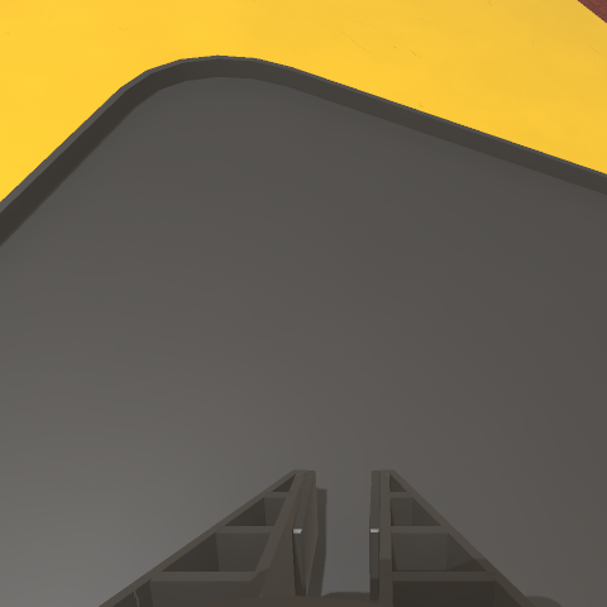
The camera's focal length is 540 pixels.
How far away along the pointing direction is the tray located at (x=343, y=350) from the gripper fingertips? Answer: 1.8 inches
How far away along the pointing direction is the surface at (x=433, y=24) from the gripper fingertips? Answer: 9.4 inches
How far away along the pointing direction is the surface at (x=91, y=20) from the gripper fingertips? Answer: 6.3 inches
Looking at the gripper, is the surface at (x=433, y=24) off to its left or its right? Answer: right
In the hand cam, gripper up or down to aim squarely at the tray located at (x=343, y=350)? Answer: up
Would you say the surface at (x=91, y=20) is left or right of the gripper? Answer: left
